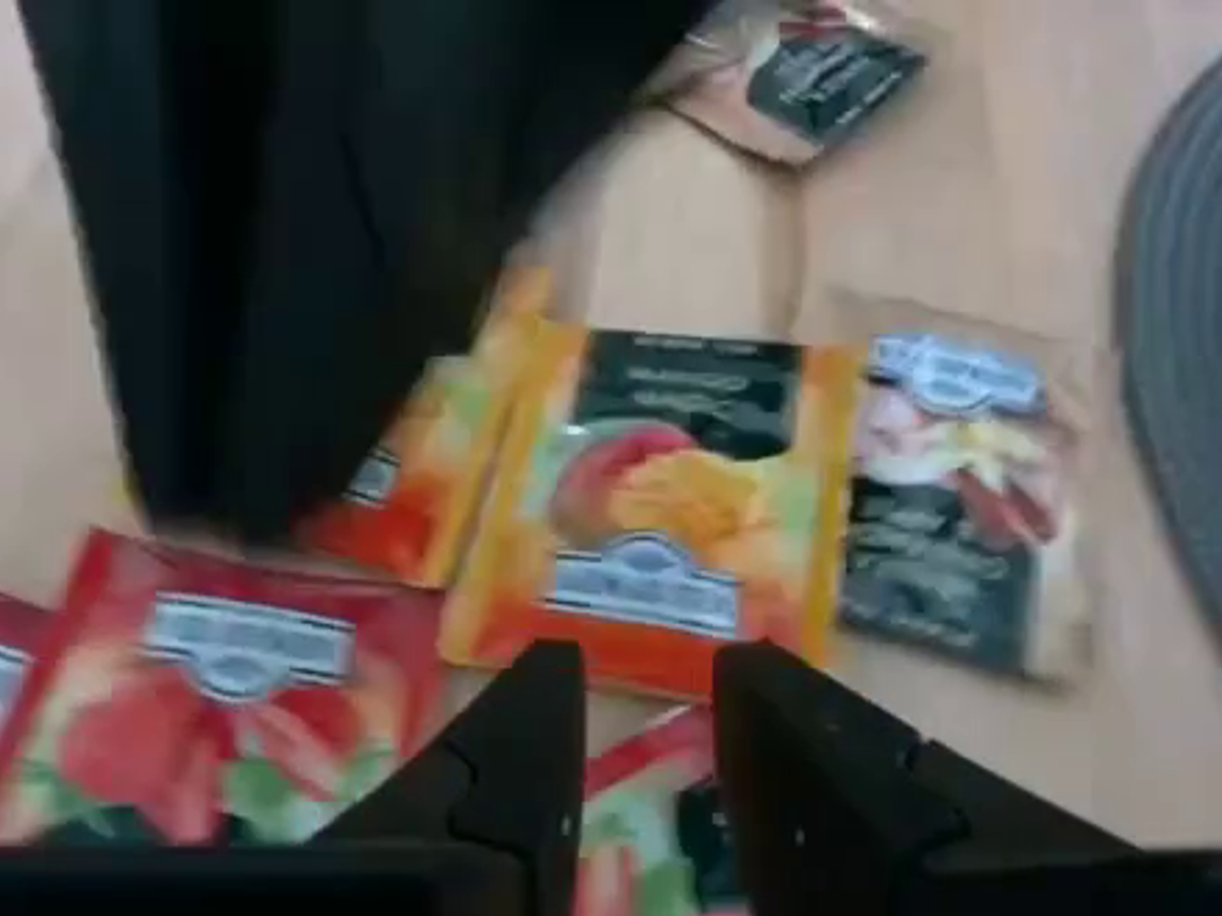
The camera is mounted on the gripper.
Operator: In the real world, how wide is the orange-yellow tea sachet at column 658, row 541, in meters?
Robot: 0.064
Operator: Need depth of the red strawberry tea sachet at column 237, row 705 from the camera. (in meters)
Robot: 0.141
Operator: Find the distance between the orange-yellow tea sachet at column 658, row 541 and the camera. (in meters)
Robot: 0.162
